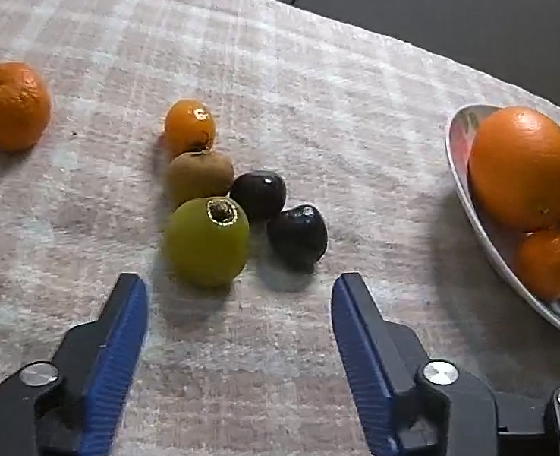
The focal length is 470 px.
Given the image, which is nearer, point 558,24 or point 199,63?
point 199,63

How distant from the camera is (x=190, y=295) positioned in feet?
0.571

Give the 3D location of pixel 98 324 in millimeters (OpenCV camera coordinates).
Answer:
(-39, 22, 96)

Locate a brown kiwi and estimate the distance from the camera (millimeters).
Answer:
(199, 174), 189 millimeters

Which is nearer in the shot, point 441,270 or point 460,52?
point 441,270

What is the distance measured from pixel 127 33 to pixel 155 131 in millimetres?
85

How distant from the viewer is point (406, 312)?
0.674ft

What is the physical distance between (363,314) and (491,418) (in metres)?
0.042

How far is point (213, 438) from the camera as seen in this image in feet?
0.474

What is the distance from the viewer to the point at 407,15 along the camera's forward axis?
64.5cm

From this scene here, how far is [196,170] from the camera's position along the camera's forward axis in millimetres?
189

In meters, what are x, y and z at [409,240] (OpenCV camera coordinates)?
(0.067, 0.007, 0.235)

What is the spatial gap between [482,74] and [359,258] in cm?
29.8

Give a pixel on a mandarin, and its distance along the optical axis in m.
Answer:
(7, 106), 0.161 m

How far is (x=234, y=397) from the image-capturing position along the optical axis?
0.156 metres

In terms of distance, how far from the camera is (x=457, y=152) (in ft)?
0.815

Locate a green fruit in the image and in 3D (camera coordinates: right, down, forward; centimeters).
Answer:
(206, 242), at (-2.6, 0.5, 16.6)

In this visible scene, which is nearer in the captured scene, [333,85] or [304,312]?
[304,312]

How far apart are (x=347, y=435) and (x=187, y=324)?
0.072 metres

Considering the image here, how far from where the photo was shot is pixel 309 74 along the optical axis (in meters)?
0.292
